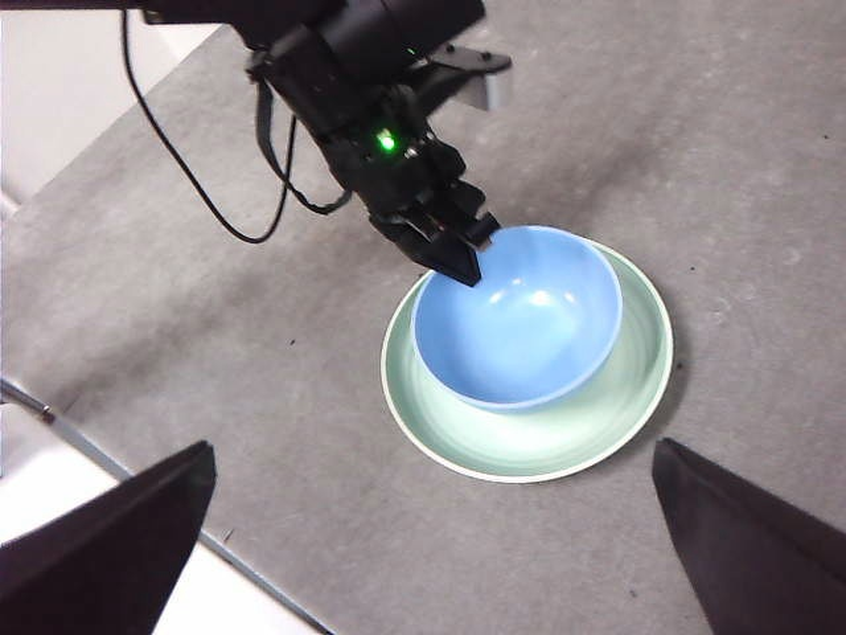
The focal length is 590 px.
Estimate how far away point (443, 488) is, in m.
0.393
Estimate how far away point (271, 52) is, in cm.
29.5
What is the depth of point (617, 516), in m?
0.356
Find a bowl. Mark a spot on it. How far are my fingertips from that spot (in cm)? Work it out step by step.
Where the fingertips would meet: at (438, 458), depth ≈ 12.3 cm
Bowl: at (517, 318), depth ≈ 44.1 cm
Forward = object depth - fingertip depth = 44.1 - 12.3 = 31.8 cm
Right of the fingertips ≈ 6.1 cm
Down from the fingertips ≈ -2.8 cm
Total distance = sqrt(forward^2 + right^2 + down^2) = sqrt(31.8^2 + 6.1^2 + (-2.8)^2) = 32.5 cm
